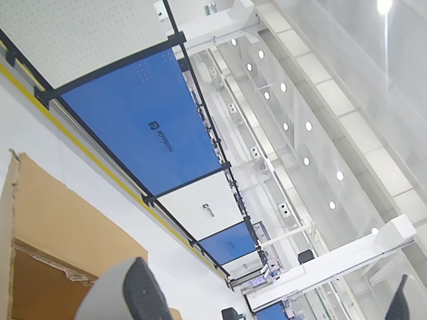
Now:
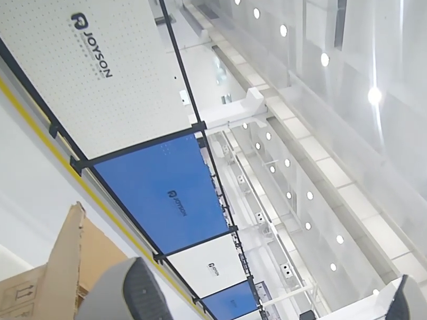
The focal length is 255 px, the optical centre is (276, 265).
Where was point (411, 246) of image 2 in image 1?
[415, 182]
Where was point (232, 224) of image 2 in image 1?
[224, 160]
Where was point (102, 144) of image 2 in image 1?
[67, 68]
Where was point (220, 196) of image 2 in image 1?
[210, 129]
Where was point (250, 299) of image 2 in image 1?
[248, 240]
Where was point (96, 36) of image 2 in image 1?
out of view
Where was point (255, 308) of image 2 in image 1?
[254, 249]
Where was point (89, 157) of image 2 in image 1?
[54, 86]
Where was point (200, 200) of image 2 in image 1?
[187, 133]
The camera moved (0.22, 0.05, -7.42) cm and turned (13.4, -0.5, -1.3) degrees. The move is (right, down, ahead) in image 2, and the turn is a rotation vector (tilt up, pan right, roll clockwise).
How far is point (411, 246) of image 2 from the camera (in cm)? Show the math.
In image 1: (415, 182)
Lens distortion: small
Corrected for the turn = (415, 182) rotated by (-13.4, 0.5, 1.3) degrees = (413, 247)
Disparity in x = 413 - 411 = 2 px, too small to triangulate
Estimated depth ~ 544.0 cm
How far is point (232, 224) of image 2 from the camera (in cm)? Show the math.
In image 1: (224, 160)
Lens distortion: small
Corrected for the turn = (224, 160) rotated by (-13.4, 0.5, 1.3) degrees = (231, 224)
Disparity in x = 231 - 232 = -1 px, too small to triangulate
Estimated depth ~ 336.5 cm
